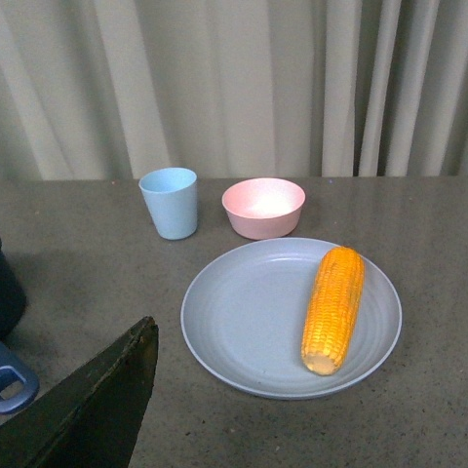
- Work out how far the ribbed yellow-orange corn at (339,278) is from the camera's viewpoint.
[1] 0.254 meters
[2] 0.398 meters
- [2]
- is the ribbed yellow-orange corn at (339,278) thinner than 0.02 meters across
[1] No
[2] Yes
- [1]
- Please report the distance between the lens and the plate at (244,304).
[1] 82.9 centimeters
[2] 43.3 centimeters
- [2]
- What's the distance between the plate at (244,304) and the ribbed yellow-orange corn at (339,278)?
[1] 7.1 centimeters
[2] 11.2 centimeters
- [2]
